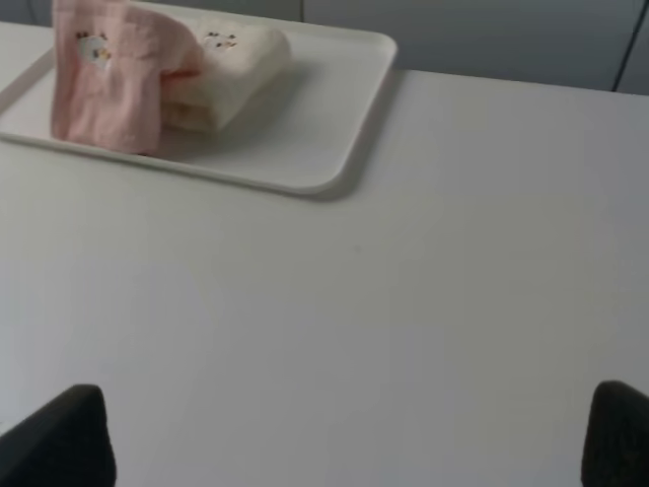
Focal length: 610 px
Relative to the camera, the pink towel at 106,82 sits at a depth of 499 millimeters.
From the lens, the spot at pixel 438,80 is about 593 millimeters away.
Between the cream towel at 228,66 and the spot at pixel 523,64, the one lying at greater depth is the spot at pixel 523,64.
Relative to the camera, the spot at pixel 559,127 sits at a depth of 542 millimeters.
